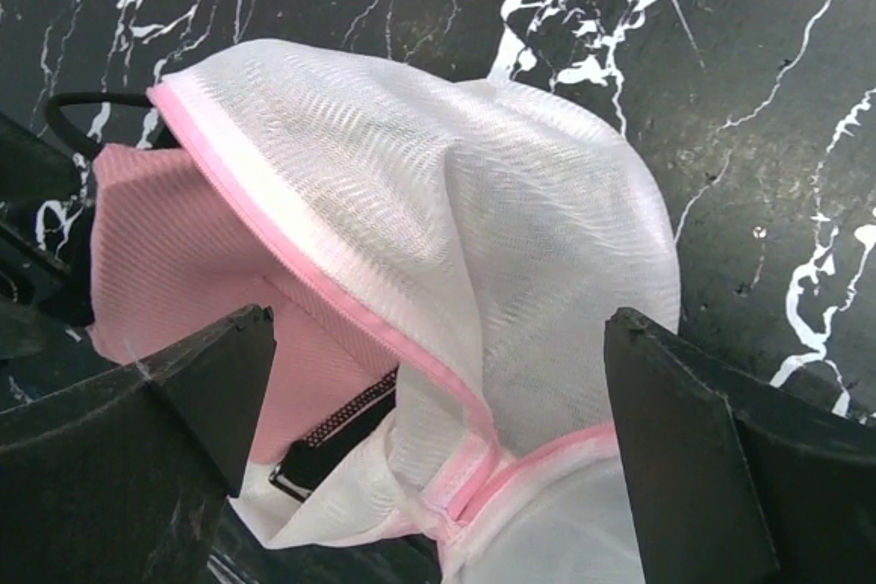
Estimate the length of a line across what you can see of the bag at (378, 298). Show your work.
Actual size: about 15.5 cm
Edges: (348, 545), (407, 67)
Size in the image = sqrt((407 - 348)^2 + (545 - 67)^2) = 482 px
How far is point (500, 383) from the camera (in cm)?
19.0
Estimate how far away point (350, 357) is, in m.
0.251
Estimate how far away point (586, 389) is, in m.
0.192
